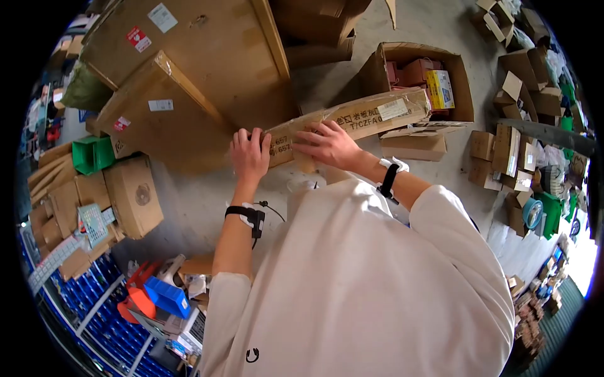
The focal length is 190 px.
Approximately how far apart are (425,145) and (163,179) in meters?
1.986

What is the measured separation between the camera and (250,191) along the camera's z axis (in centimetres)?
44.3

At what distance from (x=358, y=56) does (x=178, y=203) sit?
1.795 m

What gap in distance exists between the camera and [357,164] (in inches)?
16.40

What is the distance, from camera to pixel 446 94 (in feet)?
2.276

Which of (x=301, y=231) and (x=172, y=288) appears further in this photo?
(x=172, y=288)

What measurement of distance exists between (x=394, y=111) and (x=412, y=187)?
20.8 centimetres

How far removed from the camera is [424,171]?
4.244ft

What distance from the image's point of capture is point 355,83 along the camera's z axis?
3.719ft

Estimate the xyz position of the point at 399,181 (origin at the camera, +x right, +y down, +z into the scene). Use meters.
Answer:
(0.191, -0.027, 0.368)

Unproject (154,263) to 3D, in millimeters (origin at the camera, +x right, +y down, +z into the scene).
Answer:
(-1650, 743, 1503)

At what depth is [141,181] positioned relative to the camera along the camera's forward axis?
3.946 ft

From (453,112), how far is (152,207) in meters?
2.301

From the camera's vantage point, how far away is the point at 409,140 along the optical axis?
102.6 centimetres

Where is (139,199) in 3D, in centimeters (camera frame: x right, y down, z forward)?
(-142.9, 4.1, 117.4)

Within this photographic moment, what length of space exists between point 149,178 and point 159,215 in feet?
1.182

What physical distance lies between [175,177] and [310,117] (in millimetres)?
1436

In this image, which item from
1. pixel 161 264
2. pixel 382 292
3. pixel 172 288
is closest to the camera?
pixel 382 292

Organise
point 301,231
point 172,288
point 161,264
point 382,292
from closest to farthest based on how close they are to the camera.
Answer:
point 382,292 < point 301,231 < point 172,288 < point 161,264

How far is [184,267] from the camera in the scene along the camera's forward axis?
4.389 ft

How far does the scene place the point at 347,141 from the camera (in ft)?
1.381

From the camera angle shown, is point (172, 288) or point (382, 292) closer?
point (382, 292)
